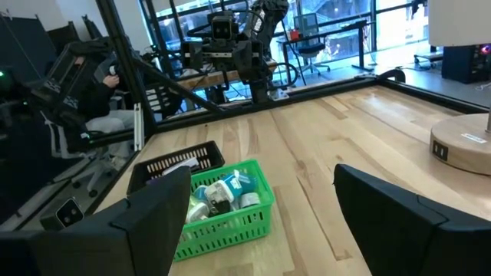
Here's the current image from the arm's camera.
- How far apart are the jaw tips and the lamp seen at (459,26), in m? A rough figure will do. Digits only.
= 0.33
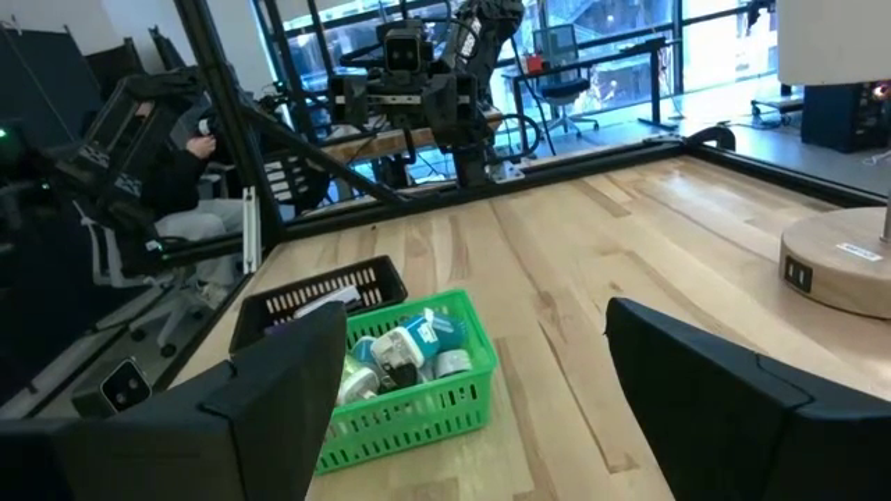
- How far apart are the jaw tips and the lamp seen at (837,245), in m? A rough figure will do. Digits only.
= 0.40
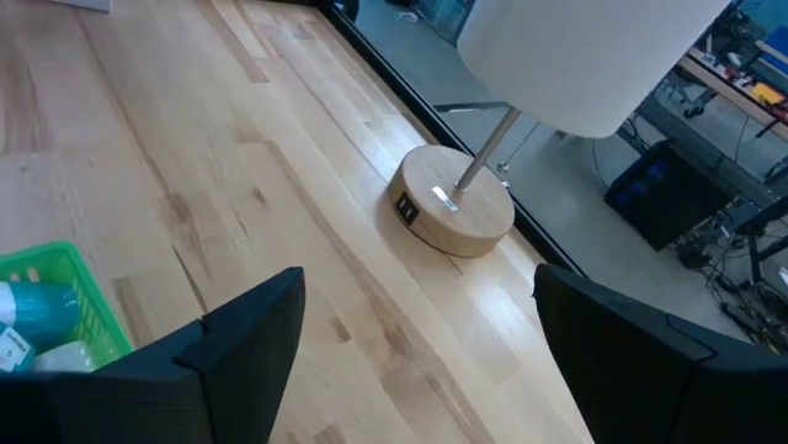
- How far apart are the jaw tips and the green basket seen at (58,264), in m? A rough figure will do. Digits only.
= 0.22
